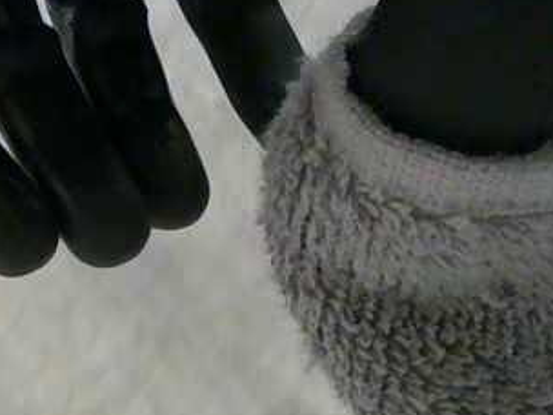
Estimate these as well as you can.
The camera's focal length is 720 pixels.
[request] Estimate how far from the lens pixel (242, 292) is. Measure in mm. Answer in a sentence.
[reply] From the viewpoint of this photo, pixel (242, 292) is 770 mm away.
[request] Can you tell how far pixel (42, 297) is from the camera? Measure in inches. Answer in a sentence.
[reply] Relative to the camera, pixel (42, 297) sits at a depth of 27.1 in.
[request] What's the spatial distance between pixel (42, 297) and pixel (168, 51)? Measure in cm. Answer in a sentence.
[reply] From pixel (42, 297) to pixel (168, 51) it is 30.4 cm.
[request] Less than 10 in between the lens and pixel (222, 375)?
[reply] no
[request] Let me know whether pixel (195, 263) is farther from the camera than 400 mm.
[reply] yes
